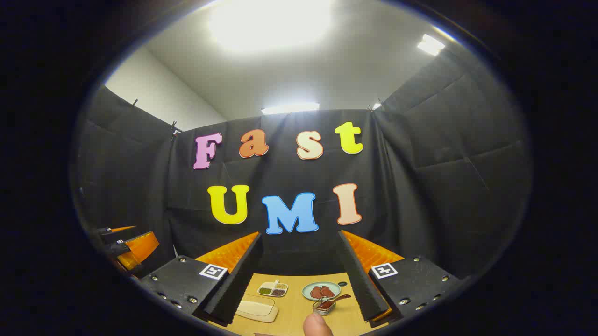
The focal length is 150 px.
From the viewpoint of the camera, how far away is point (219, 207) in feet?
3.01

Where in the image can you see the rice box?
(255, 309)

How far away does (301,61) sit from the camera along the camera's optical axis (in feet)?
5.30

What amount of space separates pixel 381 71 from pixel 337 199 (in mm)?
2422

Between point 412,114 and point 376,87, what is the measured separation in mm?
2030

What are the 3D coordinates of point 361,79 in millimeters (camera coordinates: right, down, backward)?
(1036, -1749, -1916)

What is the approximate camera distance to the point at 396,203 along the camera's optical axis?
0.80 m

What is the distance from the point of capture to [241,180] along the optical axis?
0.98m

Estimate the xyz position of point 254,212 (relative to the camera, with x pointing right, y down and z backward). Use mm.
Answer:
(-303, 310, -931)

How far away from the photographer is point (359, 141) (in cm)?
107.4

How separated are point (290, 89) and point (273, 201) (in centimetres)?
227.8

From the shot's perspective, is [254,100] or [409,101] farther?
[254,100]

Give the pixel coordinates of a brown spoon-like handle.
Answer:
(340,297)

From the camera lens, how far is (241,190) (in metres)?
0.96

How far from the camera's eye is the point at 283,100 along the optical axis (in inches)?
101.08

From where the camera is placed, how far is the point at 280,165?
102.0 cm

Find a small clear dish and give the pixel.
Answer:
(323,306)

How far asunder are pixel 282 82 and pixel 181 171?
7.004 feet

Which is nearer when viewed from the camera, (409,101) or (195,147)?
(409,101)

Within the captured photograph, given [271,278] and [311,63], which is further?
[311,63]
